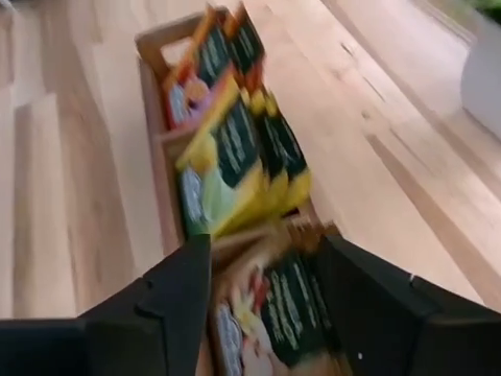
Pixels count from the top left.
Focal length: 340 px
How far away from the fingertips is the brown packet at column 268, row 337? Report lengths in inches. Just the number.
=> 2
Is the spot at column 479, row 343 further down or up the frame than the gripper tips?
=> down
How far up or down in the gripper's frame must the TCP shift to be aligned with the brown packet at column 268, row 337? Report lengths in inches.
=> 2 down
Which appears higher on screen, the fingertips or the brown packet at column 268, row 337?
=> the fingertips
